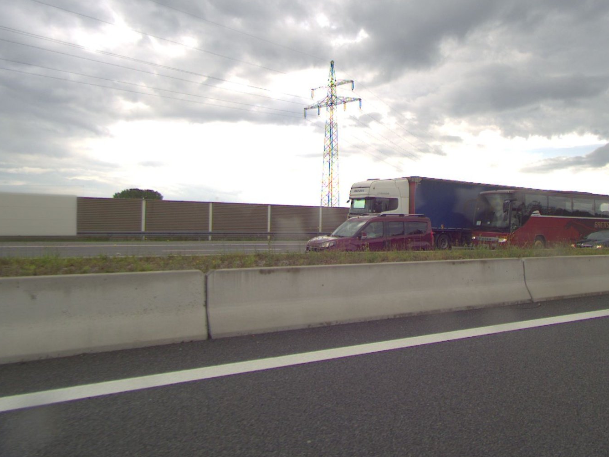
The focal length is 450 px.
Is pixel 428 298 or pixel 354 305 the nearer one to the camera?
pixel 354 305

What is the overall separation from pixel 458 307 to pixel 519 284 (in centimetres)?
172

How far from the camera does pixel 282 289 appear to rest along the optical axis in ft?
20.2

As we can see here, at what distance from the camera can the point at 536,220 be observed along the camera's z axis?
76.6ft

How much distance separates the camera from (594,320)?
5.23m

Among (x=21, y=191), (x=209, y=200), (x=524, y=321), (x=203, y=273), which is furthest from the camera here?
(x=209, y=200)

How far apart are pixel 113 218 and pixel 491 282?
31219 mm

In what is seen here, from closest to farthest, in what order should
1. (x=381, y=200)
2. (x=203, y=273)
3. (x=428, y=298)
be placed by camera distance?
(x=203, y=273) → (x=428, y=298) → (x=381, y=200)

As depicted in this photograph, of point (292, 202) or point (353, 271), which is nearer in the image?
point (353, 271)

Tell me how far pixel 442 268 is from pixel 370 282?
4.93 feet

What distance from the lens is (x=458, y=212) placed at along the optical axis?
25.6m

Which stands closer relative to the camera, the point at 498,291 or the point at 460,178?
the point at 498,291

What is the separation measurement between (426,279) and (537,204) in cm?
1987

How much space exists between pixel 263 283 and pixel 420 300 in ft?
8.68

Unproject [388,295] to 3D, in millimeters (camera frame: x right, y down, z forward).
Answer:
(1314, 996, 6899)

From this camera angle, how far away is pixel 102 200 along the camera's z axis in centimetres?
3358

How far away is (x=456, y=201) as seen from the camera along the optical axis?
83.8 feet

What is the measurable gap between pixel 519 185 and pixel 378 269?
24773 mm

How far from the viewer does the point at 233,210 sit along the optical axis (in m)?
37.7

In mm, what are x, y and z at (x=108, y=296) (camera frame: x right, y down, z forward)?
(-2175, 731, 5230)

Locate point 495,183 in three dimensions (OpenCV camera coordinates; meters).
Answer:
(11.84, -2.65, 26.86)

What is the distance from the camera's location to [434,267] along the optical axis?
7391mm

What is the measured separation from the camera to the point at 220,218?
122 feet
